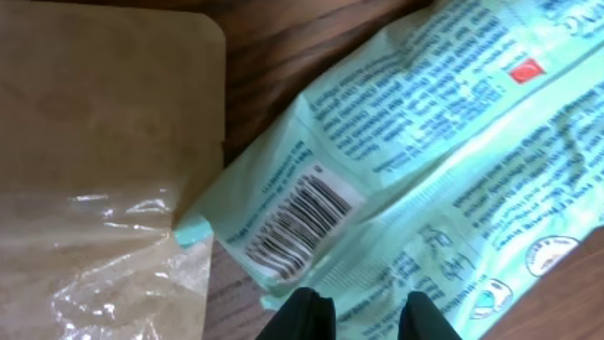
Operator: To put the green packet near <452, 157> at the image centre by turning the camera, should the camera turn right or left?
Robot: right
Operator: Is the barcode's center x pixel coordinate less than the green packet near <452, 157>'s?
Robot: yes
